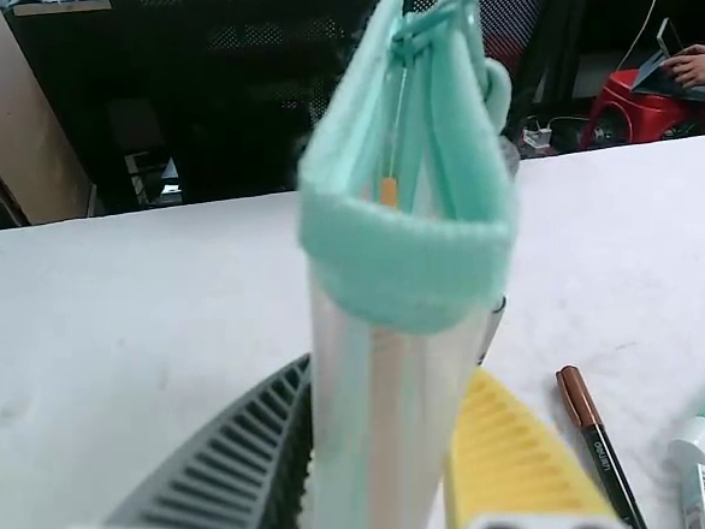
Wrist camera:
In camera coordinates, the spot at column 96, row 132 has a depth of 140.1 cm.
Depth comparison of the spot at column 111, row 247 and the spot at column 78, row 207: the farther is the spot at column 78, row 207.
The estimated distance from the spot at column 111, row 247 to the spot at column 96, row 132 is 110.1 cm.
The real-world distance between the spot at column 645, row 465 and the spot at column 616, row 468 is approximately 2.4 cm.
